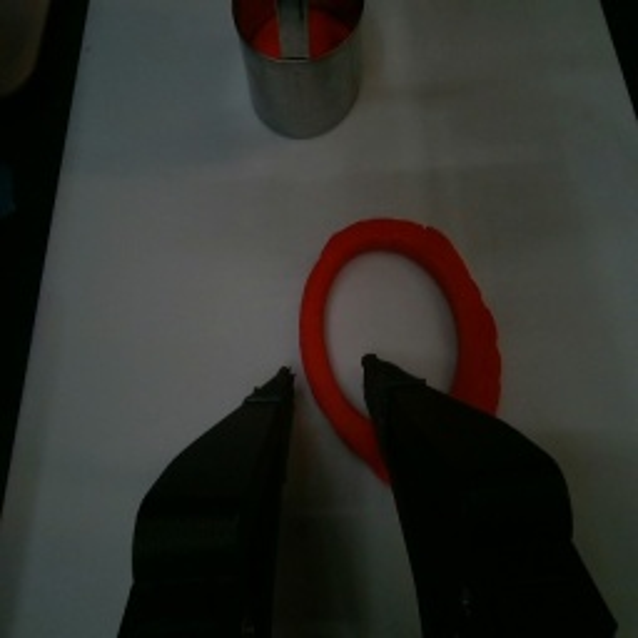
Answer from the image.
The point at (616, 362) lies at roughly 15.4 cm from the camera.
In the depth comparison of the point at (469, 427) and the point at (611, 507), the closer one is the point at (469, 427).
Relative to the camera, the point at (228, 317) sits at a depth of 16.6 cm.
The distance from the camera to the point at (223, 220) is 17.9 cm.
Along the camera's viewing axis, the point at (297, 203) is 18.0 cm out.
